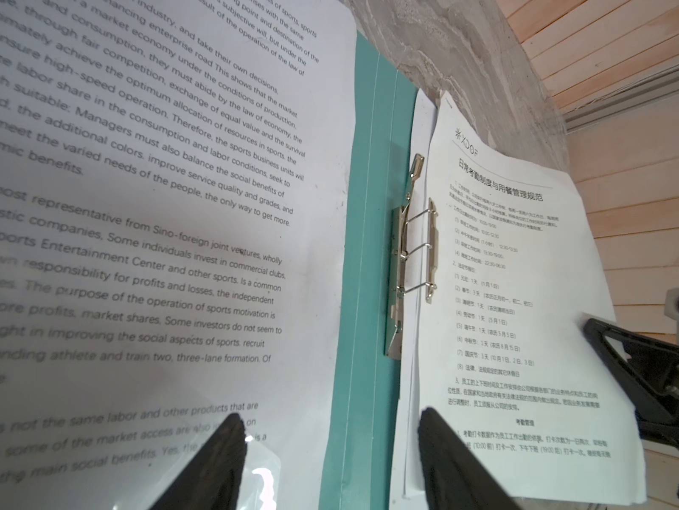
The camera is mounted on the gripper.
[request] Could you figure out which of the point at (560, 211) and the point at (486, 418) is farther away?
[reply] the point at (560, 211)
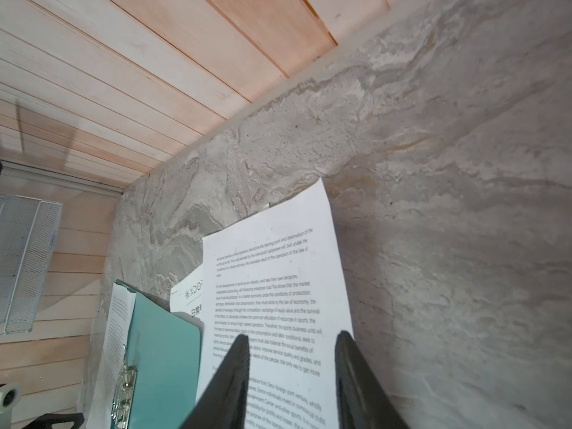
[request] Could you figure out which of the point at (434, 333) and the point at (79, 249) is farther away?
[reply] the point at (79, 249)
